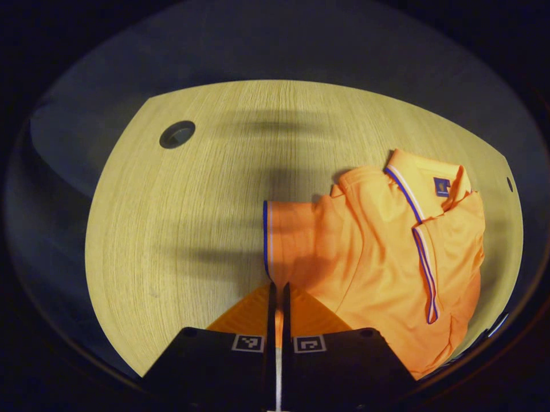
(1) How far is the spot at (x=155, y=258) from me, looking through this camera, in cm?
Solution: 18 cm.
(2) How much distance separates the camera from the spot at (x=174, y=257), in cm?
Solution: 18 cm.
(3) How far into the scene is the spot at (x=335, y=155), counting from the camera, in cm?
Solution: 20 cm.
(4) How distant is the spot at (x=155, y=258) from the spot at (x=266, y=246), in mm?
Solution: 139 mm.
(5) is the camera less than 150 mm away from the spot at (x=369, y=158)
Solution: No.
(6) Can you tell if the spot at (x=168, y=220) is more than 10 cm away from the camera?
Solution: Yes.
